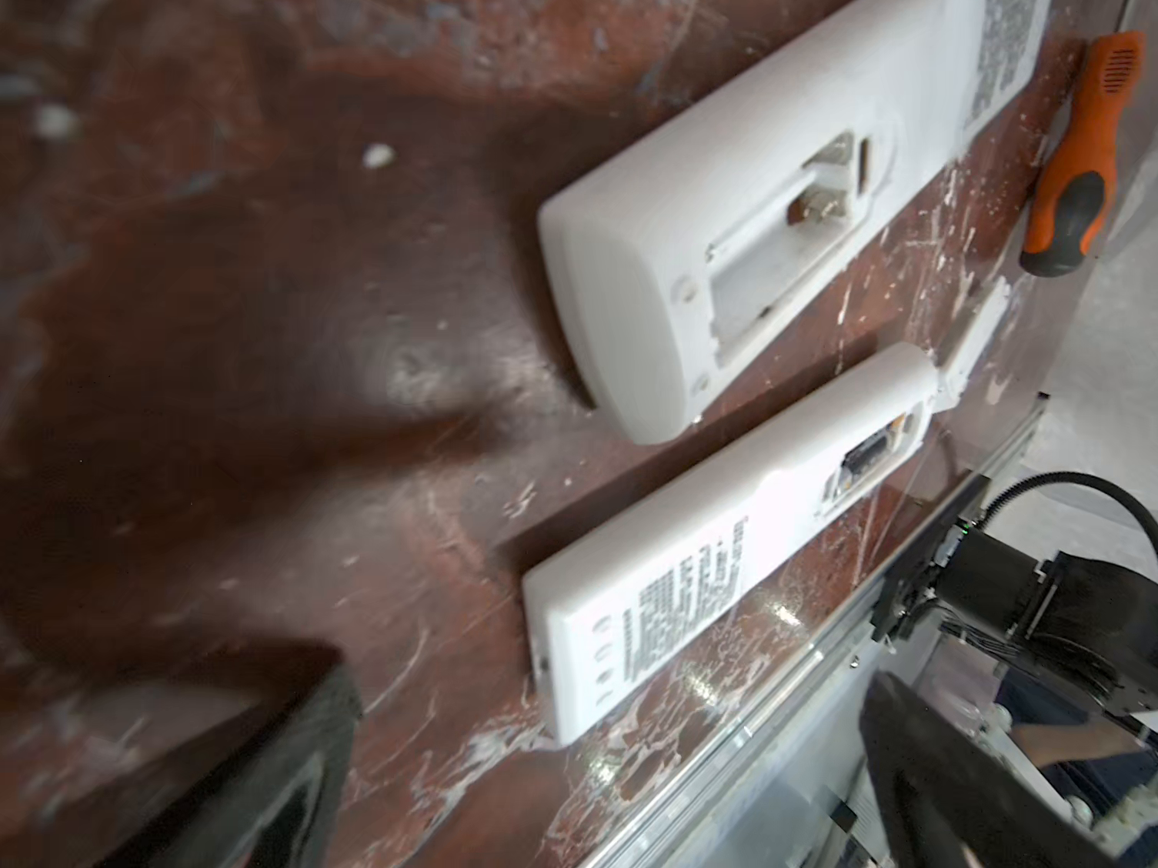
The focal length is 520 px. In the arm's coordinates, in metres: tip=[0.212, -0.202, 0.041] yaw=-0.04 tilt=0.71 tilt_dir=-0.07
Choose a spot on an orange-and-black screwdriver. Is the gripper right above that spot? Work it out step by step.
Orange-and-black screwdriver: pixel (1078, 180)
Going straight down, the gripper lands at: (521, 616)
Error right in the picture ~ 0.316 m
Error up in the picture ~ 0.065 m
Picture right, in the arm's axes = (cos(yaw), sin(yaw)) = (cos(-0.04), sin(-0.04)) = (0.999, -0.040)
Picture up, in the arm's axes = (-sin(yaw), cos(yaw)) = (0.040, 0.999)
Move = error right * picture right + error up * picture up = 0.316 * (0.999, -0.040) + 0.065 * (0.040, 0.999) = (0.318, 0.052) m
Goal = tip + move = (0.212, -0.202) + (0.318, 0.052) = (0.530, -0.150) m
Length of the move = sqrt(0.318**2 + 0.052**2) = 0.322 m
Lined up (within 0.02 m)? 0.322 >= 0.02, so no
